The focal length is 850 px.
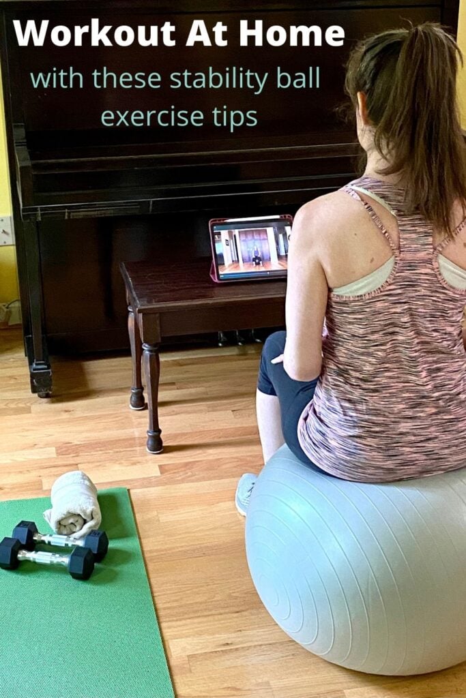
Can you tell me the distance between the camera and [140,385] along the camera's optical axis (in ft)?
8.71

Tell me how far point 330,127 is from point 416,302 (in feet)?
5.36

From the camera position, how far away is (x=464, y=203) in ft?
4.83

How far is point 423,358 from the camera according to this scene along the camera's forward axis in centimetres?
151

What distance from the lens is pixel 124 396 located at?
2.77 meters

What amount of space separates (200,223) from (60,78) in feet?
2.16

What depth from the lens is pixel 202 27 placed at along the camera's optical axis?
2713mm

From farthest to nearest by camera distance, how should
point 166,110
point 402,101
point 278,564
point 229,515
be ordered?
point 166,110
point 229,515
point 278,564
point 402,101

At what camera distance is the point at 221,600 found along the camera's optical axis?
1.87 meters

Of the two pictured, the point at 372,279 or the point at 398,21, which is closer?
the point at 372,279

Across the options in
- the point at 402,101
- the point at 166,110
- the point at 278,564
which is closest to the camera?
the point at 402,101

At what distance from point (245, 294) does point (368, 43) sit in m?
1.05

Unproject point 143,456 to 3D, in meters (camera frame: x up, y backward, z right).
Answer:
(-0.31, -2.43, -0.26)

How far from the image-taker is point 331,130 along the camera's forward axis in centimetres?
295

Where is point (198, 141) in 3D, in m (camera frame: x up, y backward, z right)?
(0.69, -2.83, -0.11)

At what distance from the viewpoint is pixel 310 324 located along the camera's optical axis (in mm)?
1503

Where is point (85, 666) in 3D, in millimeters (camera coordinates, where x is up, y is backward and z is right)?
(-625, -1670, -289)

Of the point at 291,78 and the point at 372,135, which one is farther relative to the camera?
the point at 291,78

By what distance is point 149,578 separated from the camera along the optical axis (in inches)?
76.4

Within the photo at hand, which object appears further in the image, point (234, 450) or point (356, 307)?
point (234, 450)

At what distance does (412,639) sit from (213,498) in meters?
0.81

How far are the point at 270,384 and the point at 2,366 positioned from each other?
1373mm

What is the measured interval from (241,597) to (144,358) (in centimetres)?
74
